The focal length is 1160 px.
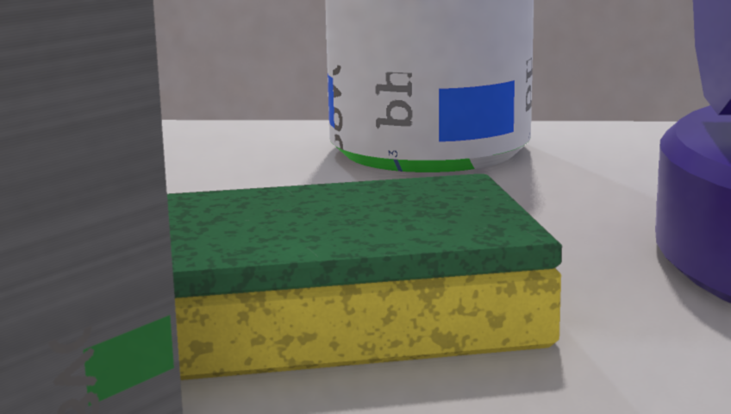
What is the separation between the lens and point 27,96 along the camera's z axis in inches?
7.54

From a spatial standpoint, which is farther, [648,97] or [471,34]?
[648,97]

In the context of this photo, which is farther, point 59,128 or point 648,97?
point 648,97

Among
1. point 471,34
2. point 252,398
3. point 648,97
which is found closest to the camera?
point 252,398

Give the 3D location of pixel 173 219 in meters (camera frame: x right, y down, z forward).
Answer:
(-0.047, 0.003, 0.285)

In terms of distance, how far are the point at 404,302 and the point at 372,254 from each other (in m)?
0.013

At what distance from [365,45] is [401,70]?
0.016 m

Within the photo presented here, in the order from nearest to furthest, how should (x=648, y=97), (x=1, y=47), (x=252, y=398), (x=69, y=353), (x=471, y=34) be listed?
(x=1, y=47), (x=69, y=353), (x=252, y=398), (x=471, y=34), (x=648, y=97)

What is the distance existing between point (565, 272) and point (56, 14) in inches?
6.76

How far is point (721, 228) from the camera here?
0.287 m

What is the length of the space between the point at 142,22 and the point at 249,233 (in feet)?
0.254

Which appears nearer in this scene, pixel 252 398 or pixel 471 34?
pixel 252 398

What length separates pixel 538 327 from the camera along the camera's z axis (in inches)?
10.44

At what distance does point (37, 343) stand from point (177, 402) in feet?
0.125

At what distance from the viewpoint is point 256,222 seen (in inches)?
11.10

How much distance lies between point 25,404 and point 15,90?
0.055 metres

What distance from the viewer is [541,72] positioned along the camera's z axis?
853 mm

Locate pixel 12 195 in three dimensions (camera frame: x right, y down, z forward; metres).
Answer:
(-0.059, -0.002, 0.192)

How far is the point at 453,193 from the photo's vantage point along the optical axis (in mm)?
303

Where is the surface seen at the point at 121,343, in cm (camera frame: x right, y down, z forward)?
(-4.6, 2.6, 21.7)

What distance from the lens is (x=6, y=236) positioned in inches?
7.59

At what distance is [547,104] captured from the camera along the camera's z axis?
86.0 centimetres

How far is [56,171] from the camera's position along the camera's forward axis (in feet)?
0.651
